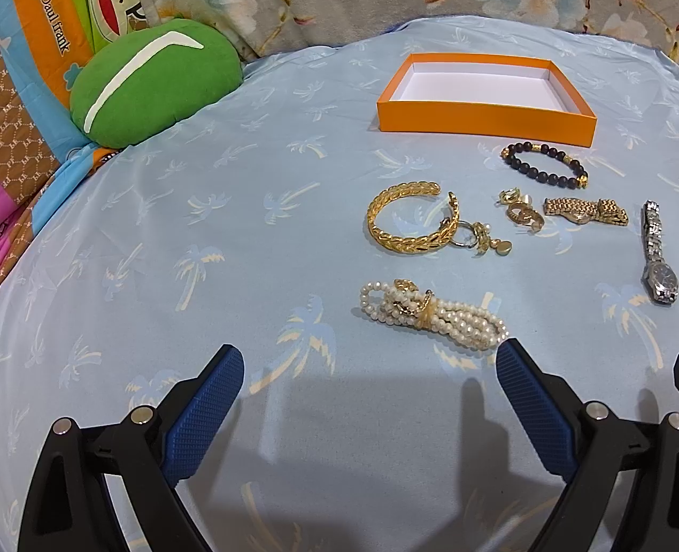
From where the picture was taken, point 116,337 is about 18.4 cm away.
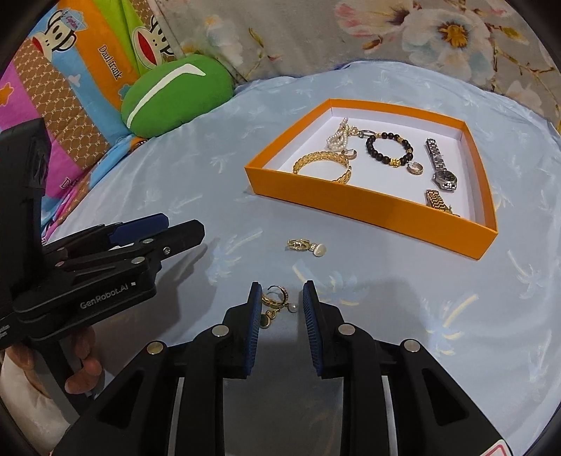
From where the picture was taken, point 404,214 is about 12.7 cm away.
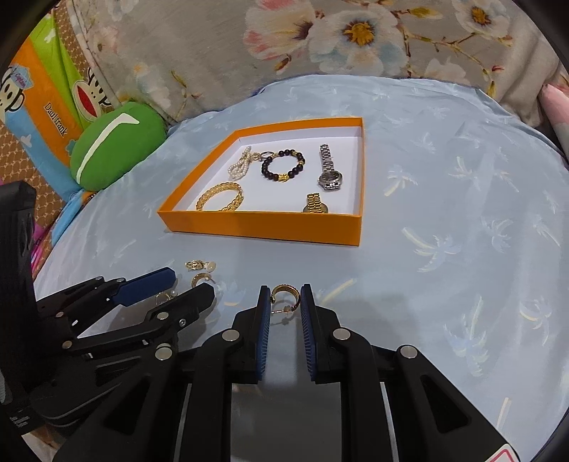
From where the picture was taken, point 231,56 is about 38.8 cm away.
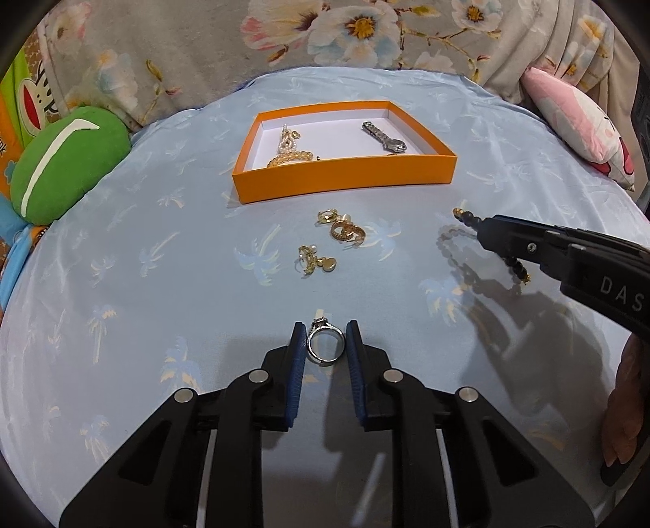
From where the picture was taken, point 173,172 is about 28.9 cm away.
